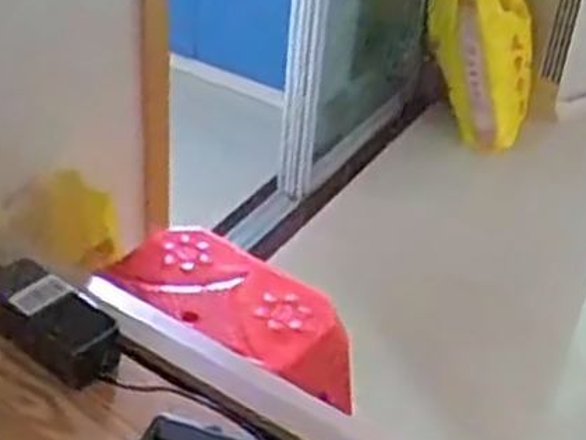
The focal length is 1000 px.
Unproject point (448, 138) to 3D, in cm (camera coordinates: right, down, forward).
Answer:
(38.8, -20.4, 252.4)

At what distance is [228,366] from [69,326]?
0.140 meters

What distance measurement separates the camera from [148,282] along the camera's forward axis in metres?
1.194

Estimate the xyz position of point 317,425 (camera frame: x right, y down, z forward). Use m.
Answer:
(0.019, 0.164, 0.812)

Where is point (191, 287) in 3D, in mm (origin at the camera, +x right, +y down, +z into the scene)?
(-120, 79, 1181)

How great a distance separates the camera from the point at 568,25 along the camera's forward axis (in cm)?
237.2

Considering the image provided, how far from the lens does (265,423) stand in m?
0.818

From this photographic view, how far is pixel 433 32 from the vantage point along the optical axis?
232.8cm

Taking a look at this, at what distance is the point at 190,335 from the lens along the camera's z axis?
897mm

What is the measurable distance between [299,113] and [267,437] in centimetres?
152.3

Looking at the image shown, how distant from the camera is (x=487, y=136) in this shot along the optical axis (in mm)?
2515

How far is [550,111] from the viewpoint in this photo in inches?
99.80

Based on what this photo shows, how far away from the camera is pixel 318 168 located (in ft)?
7.559

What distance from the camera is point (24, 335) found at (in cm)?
84.6
